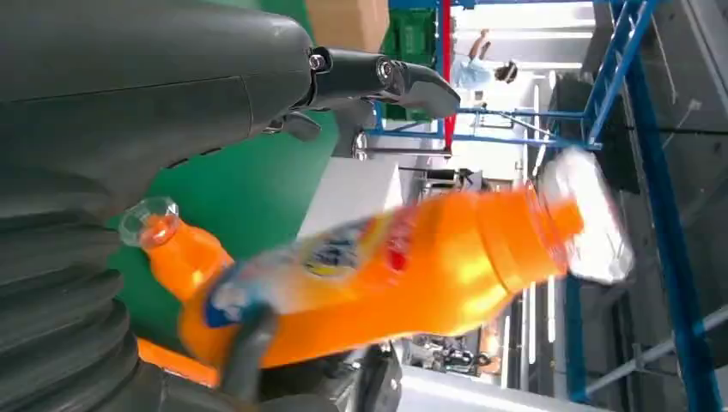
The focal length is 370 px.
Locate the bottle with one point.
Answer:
(403, 267)

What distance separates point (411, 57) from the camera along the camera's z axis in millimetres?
2564
